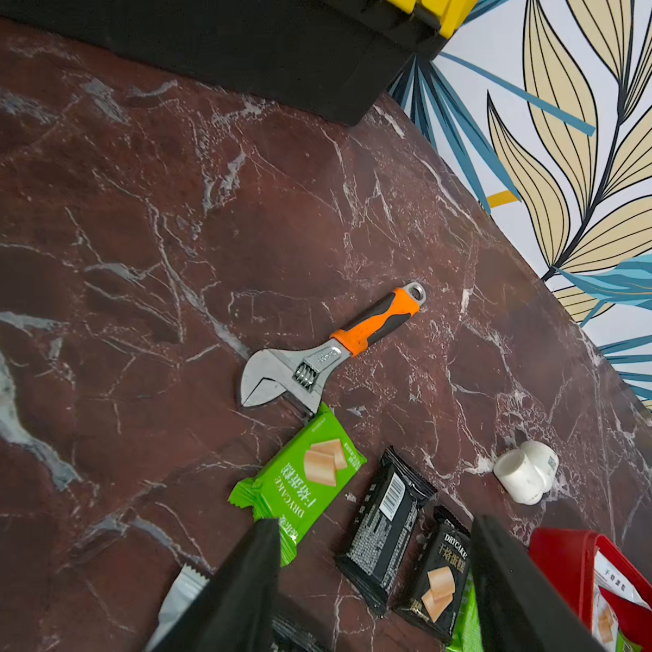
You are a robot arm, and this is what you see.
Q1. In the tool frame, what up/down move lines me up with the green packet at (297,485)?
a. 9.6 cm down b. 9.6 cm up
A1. a

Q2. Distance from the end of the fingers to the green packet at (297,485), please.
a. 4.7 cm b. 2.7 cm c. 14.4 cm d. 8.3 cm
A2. c

